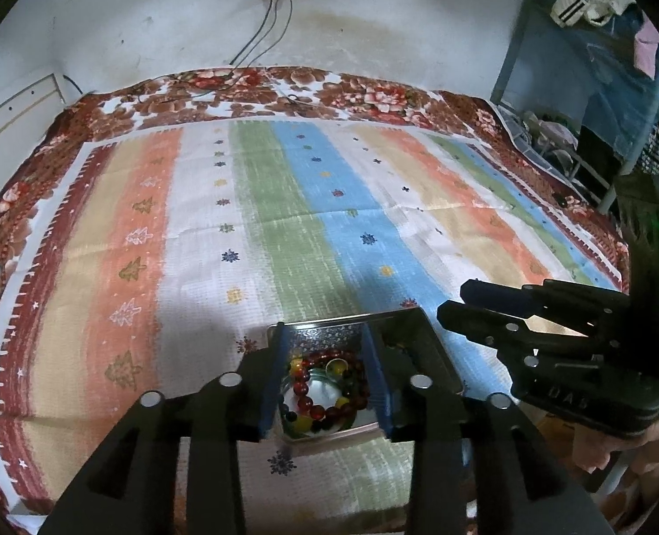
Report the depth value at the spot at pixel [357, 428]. 151mm
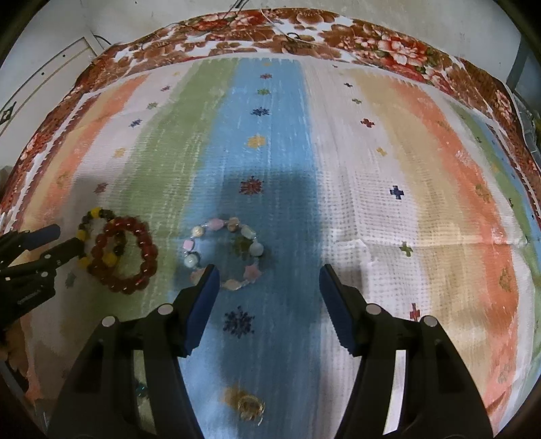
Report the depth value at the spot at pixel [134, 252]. 157mm
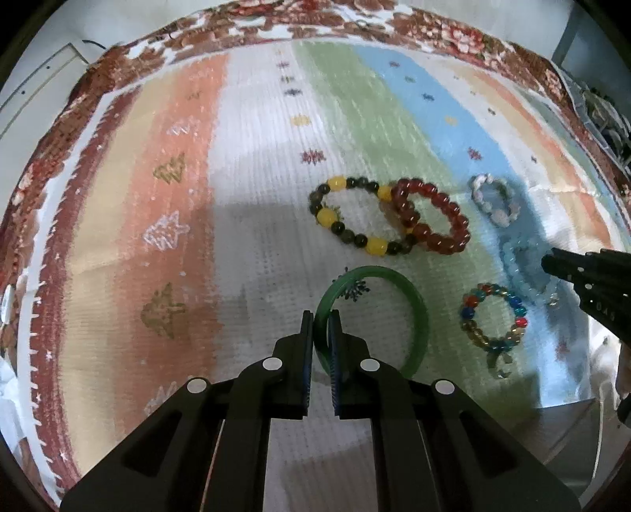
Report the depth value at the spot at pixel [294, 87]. 248mm
